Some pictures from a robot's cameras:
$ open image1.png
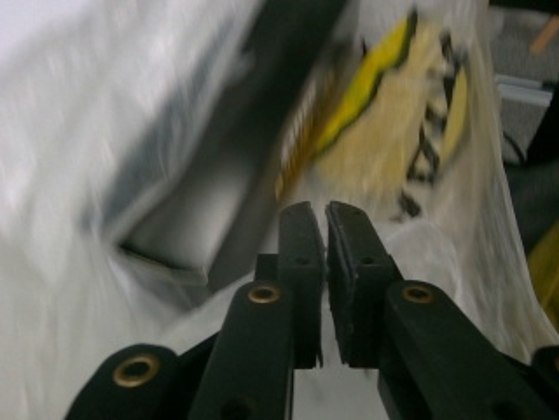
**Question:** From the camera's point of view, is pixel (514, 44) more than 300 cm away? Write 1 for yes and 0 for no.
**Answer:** 0

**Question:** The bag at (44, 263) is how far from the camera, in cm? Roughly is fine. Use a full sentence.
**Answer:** From where the picture was taken, the bag at (44, 263) is about 18 cm away.

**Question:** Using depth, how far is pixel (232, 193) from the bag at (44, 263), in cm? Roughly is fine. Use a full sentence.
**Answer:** Measured point to point, pixel (232, 193) and the bag at (44, 263) are 12 cm apart.

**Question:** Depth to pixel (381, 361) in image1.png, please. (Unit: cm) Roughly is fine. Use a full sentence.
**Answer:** From where the picture was taken, pixel (381, 361) in image1.png is about 7 cm away.

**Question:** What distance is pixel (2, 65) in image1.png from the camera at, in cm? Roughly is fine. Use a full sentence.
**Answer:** The depth of pixel (2, 65) in image1.png is 24 cm.

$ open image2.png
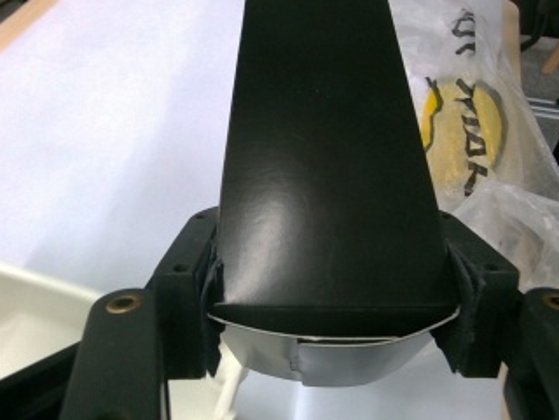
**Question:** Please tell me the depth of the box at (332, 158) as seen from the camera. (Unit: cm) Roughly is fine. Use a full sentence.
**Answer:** Along the camera's viewing axis, the box at (332, 158) is 10 cm out.

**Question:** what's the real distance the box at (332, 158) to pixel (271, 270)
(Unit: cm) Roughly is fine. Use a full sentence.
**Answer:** distance from the box at (332, 158) to pixel (271, 270) is roughly 3 cm

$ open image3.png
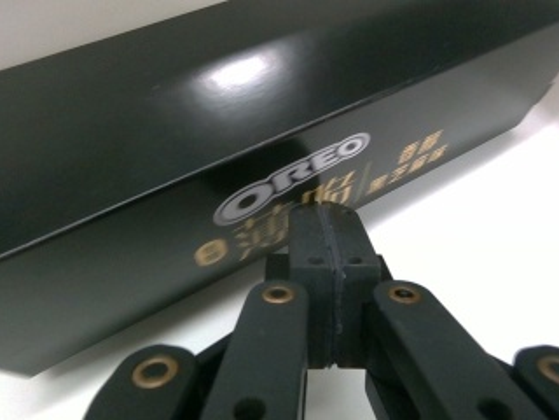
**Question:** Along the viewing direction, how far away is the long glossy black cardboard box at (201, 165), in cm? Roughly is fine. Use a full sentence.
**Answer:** Measured from the camera, the long glossy black cardboard box at (201, 165) is 8 cm away.

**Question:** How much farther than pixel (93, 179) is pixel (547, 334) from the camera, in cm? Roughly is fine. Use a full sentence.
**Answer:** The depth gap between pixel (93, 179) and the farther pixel (547, 334) is 4 cm.

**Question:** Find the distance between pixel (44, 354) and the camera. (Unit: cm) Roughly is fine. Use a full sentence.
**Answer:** The estimated depth of pixel (44, 354) from the camera is 10 cm.

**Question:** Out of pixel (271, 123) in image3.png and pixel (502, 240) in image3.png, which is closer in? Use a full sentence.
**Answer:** Looking at pixel (271, 123) in image3.png and pixel (502, 240) in image3.png, the camera sits closer to pixel (271, 123) in image3.png.

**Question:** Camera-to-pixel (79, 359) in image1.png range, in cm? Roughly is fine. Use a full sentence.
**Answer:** The depth of pixel (79, 359) in image1.png is 17 cm.

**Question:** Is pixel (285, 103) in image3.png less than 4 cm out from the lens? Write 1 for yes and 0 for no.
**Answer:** 0

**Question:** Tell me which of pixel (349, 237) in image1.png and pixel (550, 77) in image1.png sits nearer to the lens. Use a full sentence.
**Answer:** Between pixel (349, 237) in image1.png and pixel (550, 77) in image1.png, the one closer to the camera is pixel (349, 237) in image1.png.

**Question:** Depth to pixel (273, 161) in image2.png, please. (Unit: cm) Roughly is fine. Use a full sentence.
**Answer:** The range from the camera to pixel (273, 161) in image2.png is 10 cm.

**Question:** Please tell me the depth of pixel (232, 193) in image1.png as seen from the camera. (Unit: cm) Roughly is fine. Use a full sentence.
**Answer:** The camera sees pixel (232, 193) in image1.png at a depth of 13 cm.

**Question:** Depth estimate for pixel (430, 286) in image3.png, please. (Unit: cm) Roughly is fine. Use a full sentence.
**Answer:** The range from the camera to pixel (430, 286) in image3.png is 12 cm.

